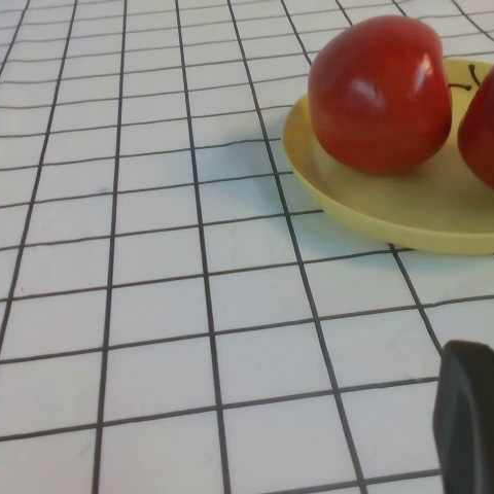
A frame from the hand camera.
The z-distance from the camera to the yellow plate near (436, 208) is 13.1 inches.
The red apple near (380, 102) has a width of 2.8 inches.
The picture puts the red apple near (380, 102) at a depth of 12.2 inches.
The red apple near (380, 102) and the yellow plate near (436, 208) sit about 2.6 inches from each other.
